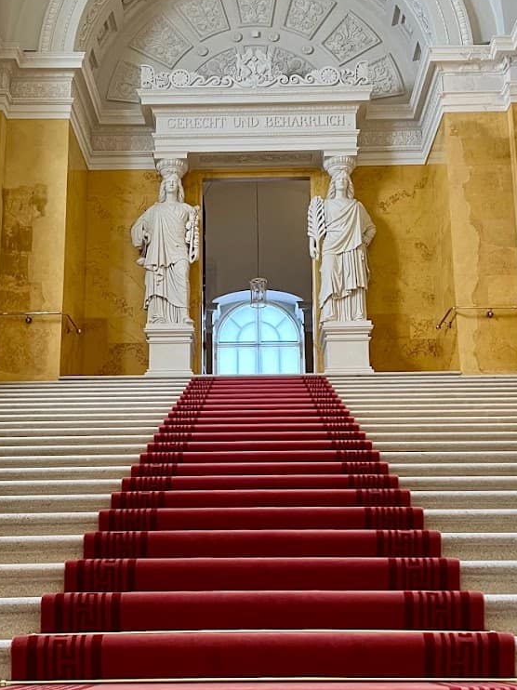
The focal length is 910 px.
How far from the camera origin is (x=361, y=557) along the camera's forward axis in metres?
3.94

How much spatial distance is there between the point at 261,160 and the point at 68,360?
12.8 feet

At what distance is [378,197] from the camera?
13.0m

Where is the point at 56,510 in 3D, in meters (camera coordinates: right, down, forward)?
(-1.05, 0.86, 4.69)

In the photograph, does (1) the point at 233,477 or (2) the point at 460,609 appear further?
(1) the point at 233,477

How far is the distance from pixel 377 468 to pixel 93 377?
598 cm

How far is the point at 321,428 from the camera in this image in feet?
21.8

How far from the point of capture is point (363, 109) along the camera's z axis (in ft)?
41.6

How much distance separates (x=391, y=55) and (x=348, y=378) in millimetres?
6097

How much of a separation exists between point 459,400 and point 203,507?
3679mm

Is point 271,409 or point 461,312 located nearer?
point 271,409

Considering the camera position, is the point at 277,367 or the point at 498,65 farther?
the point at 277,367

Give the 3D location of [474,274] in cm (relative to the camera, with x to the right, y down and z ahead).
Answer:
(265, -86, 1112)

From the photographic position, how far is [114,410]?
754 centimetres

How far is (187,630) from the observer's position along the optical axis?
3.33 metres

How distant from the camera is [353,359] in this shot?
11.6 meters

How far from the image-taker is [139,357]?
12509 mm

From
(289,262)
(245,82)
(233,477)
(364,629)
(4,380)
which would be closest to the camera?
(364,629)

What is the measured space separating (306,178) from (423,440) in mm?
7528

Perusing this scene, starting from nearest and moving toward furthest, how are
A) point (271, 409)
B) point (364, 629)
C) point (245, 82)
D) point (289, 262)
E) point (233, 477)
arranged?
1. point (364, 629)
2. point (233, 477)
3. point (271, 409)
4. point (245, 82)
5. point (289, 262)

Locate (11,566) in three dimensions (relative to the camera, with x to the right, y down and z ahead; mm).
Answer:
(-1030, 926, 3769)

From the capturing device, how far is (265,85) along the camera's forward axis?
41.5ft

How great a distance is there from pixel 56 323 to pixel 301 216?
8.22m
